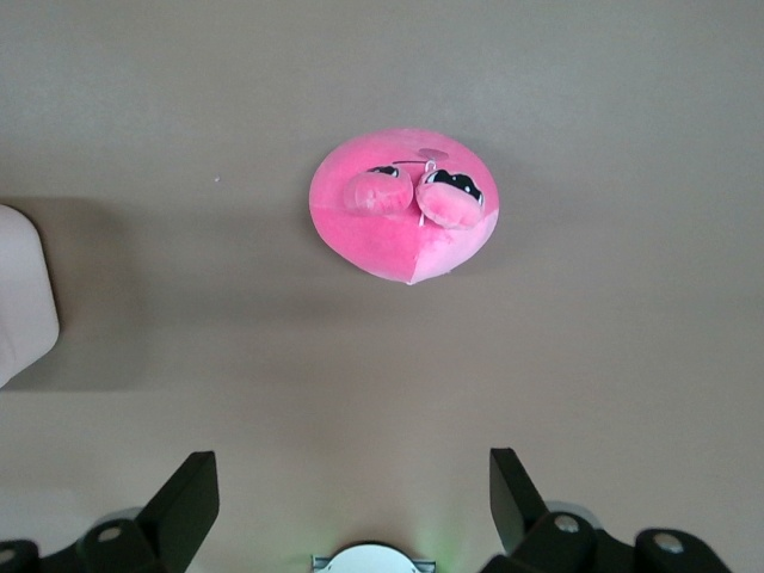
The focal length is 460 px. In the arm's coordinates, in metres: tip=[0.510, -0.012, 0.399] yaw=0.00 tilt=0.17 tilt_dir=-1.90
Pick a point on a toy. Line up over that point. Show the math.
Toy: pixel (404, 202)
Where the gripper would land: (386, 268)
Offset right in the image ≈ 0.017 m
Offset up in the image ≈ 0.069 m
Image right, in the arm's axes = (cos(yaw), sin(yaw)) = (cos(0.00), sin(0.00)) = (1.000, 0.000)
Image up, in the arm's axes = (-sin(yaw), cos(yaw)) = (0.000, 1.000)
Move = offset right × image right + offset up × image up = 0.017 × (1.000, 0.000) + 0.069 × (0.000, 1.000) = (0.017, 0.069) m
Goal = tip + move = (0.510, -0.012) + (0.017, 0.069) = (0.527, 0.057) m
Distance to move = √(0.017² + 0.069²) = 0.071 m
Lined up to begin with (within 0.02 m)? 0.071 ≥ 0.02, so no
